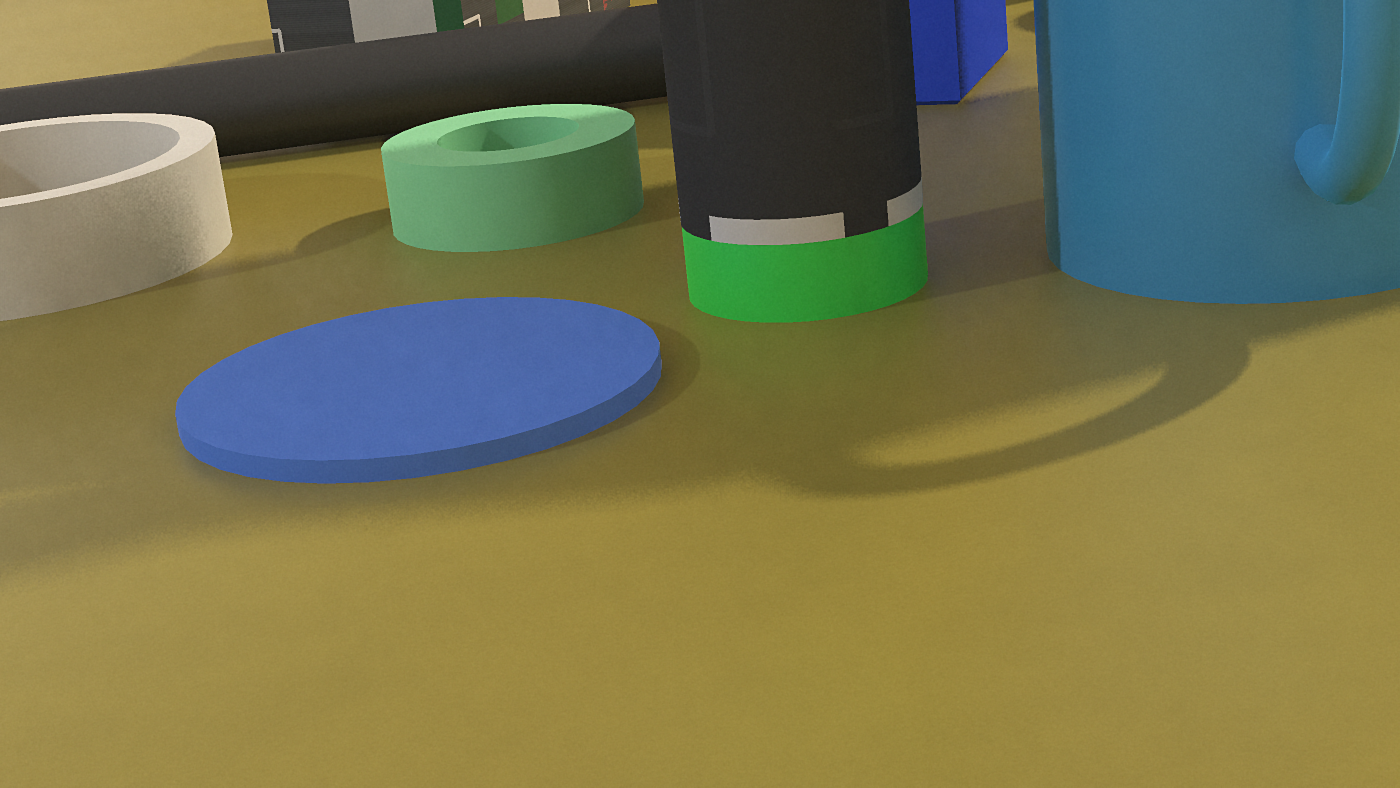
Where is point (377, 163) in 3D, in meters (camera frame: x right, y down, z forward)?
(-0.082, -0.059, 0.586)

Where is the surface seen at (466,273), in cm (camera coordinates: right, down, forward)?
(-4.9, -2.5, 48.0)

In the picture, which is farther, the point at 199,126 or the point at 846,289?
the point at 199,126

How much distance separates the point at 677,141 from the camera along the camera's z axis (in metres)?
0.430

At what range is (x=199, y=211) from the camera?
0.507 meters

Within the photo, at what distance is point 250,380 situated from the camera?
1.354 ft

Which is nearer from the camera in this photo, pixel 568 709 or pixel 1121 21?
pixel 568 709

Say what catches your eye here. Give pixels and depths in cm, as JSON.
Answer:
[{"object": "coaster", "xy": [418, 390], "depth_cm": 39.8}]

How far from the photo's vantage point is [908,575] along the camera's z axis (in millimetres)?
314

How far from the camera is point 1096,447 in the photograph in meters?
0.352

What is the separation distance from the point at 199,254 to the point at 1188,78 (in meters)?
0.224

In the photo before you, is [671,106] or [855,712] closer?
[855,712]

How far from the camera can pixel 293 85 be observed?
596 millimetres

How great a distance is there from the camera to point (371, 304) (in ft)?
1.527

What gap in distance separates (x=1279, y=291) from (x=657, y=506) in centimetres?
12.9

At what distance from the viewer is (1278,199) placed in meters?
0.402

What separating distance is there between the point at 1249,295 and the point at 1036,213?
78 millimetres

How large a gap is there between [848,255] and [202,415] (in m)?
0.120
